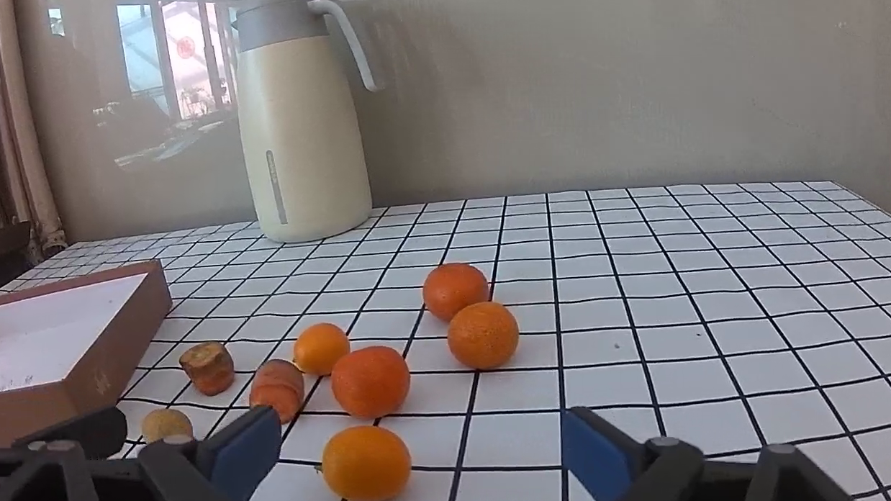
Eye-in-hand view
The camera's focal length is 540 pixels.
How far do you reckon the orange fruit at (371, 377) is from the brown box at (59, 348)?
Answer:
around 32.9 centimeters
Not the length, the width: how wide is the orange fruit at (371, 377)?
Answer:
around 4.0 centimeters
